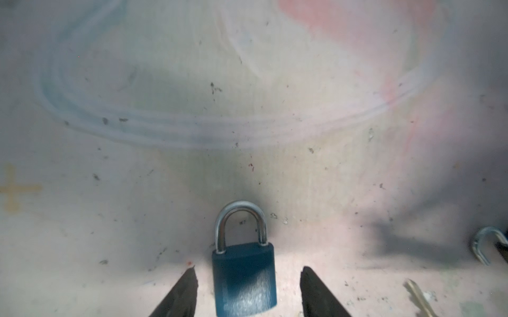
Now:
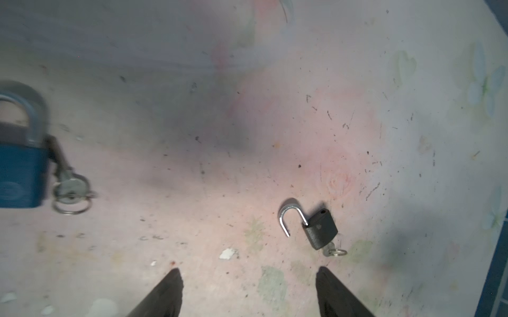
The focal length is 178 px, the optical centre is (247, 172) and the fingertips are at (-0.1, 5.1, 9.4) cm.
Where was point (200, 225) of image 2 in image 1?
[396, 275]
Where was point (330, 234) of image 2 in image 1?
out of view
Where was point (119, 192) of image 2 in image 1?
[324, 263]
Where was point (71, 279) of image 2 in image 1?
out of view
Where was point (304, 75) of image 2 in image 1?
[473, 73]
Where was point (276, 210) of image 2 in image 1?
[467, 237]
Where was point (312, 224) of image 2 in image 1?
out of view
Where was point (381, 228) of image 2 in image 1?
out of view
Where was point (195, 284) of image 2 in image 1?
out of view
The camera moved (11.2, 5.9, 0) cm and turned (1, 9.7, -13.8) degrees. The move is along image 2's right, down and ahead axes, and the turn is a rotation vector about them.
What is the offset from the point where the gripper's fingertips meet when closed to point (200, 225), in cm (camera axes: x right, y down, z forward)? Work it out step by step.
In image 1: (396, 275)
Lens distortion: small
Corrected for the turn = (396, 275) rotated by (-1, -9.7, 13.8) degrees = (327, 295)
Parallax in x = 327 − 200 = 127 px
Pixels from centre = 327 − 247 = 80 px
Depth = (focal length × move right − pixels from centre × move ahead) ÷ parallax = (178 × 11.2 − 80 × 0) ÷ 127 = (1993.6 − 0) ÷ 127 = 1993.6 ÷ 127 = 15.7 cm
Right of the camera ≈ -4.1 cm
Down from the camera ≈ 4.3 cm
From the fingertips = (right, down, depth) − fingertips = (-4.1, 4.3, 15.7) − (-0.1, 5.1, 9.4) = (-4.0, -0.8, 6.3) cm
Would the fingertips close on that exact spot? no
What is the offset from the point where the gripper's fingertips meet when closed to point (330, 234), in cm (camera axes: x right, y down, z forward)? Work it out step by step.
In image 1: out of view, so can't triangulate
Depth ≈ 18.7 cm
Right of the camera ≈ 8.7 cm
Down from the camera ≈ 6.0 cm
From the fingertips = (right, down, depth) − fingertips = (8.7, 6.0, 18.7) − (-0.1, 5.1, 9.4) = (8.8, 0.9, 9.3) cm
Would the fingertips close on that exact spot? no
